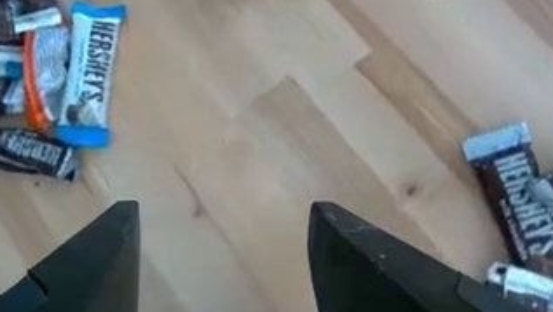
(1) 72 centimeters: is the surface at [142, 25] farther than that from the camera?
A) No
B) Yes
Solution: A) No
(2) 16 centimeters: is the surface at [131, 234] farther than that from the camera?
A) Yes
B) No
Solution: B) No
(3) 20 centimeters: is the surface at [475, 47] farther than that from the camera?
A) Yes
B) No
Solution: A) Yes
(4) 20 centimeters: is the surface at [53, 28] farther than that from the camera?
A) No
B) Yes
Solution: B) Yes
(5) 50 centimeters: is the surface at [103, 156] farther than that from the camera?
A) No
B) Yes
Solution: A) No
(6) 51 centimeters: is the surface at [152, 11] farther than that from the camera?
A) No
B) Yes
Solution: A) No
